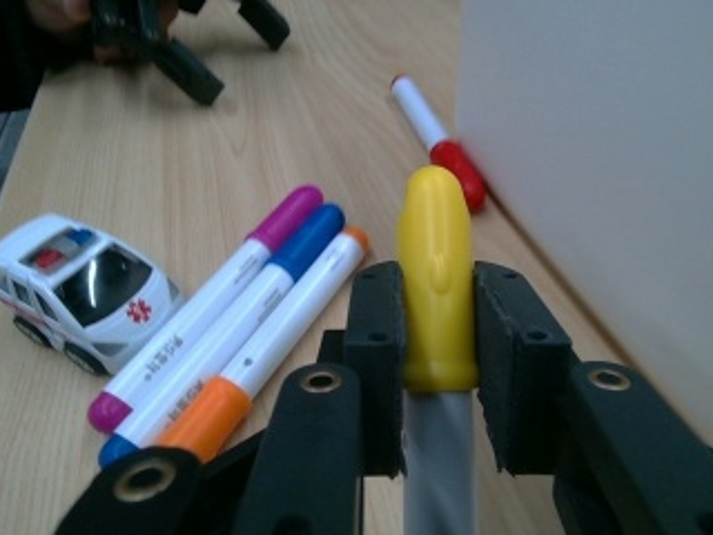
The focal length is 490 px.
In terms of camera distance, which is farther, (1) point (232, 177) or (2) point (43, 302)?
(1) point (232, 177)

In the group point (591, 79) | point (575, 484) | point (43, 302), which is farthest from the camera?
point (43, 302)

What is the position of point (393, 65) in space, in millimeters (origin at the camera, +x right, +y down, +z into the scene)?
(28, -151, 360)

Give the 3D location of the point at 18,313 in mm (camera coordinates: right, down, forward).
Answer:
(-124, 17, 187)

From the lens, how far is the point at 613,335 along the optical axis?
0.184 m

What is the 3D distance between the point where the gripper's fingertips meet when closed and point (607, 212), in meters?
0.084

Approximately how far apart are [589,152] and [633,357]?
7.5 centimetres

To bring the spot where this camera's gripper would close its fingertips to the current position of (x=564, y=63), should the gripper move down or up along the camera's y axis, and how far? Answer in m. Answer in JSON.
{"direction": "up", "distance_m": 0.074}

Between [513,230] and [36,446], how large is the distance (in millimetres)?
207

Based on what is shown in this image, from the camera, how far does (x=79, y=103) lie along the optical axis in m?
0.337

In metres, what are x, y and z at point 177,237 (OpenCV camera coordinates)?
(-0.085, -0.014, 0.238)

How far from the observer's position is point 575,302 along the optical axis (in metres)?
0.197

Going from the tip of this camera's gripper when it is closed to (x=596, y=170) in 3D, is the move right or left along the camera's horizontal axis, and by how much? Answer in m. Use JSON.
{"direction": "right", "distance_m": 0.062}

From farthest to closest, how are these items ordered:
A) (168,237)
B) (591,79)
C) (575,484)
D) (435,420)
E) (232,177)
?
(232,177), (168,237), (591,79), (435,420), (575,484)

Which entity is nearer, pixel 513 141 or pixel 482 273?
pixel 482 273

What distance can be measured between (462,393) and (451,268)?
2.4 cm

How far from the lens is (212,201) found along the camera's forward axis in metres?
0.256

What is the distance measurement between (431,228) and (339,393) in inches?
1.85

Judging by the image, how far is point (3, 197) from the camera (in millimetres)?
268

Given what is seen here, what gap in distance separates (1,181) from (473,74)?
1.512 meters

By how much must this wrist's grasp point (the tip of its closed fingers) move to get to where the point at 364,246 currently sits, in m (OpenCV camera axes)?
(-0.014, -0.016, 0.100)

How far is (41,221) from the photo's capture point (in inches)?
7.46

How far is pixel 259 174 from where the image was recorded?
0.888ft

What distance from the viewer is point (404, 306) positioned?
0.313ft

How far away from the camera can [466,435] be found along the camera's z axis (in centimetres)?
8.7

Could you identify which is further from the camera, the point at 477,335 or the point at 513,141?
the point at 513,141

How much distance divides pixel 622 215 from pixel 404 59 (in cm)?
26.5
